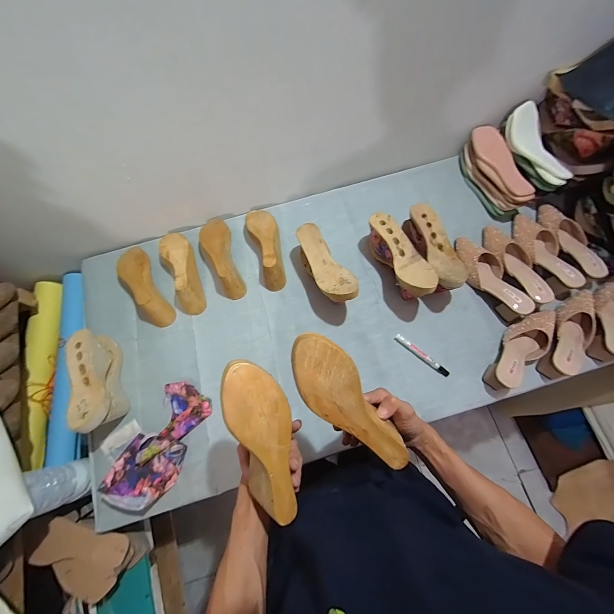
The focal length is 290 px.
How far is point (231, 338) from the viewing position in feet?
2.488

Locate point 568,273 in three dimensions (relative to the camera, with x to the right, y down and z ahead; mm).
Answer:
(666, -85, 742)

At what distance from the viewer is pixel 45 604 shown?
2.250ft

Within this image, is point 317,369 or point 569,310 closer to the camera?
point 317,369

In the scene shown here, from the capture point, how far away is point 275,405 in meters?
0.377

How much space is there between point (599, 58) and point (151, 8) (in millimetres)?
1048

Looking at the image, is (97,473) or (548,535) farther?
(97,473)

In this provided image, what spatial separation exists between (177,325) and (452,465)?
26.95 inches

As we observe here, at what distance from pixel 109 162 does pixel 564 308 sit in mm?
1130

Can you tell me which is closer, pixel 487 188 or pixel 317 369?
pixel 317 369

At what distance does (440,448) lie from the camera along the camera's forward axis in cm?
45.1

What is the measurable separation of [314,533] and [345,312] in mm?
504

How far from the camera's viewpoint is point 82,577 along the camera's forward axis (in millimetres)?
640

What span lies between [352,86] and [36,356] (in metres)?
1.156

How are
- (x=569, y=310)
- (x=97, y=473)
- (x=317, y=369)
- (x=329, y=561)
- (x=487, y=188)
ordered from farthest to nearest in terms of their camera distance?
(x=487, y=188) → (x=569, y=310) → (x=97, y=473) → (x=317, y=369) → (x=329, y=561)

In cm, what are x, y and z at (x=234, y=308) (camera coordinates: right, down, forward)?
(-19.7, 0.5, 78.5)

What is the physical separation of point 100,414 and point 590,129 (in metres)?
1.306

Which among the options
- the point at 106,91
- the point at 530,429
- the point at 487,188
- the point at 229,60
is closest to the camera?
the point at 106,91

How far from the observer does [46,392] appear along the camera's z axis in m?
0.832

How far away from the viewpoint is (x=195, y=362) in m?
0.737

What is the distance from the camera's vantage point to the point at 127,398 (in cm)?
71.9

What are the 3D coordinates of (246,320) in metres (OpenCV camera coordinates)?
(-0.162, 0.035, 0.774)

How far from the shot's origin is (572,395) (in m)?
1.308
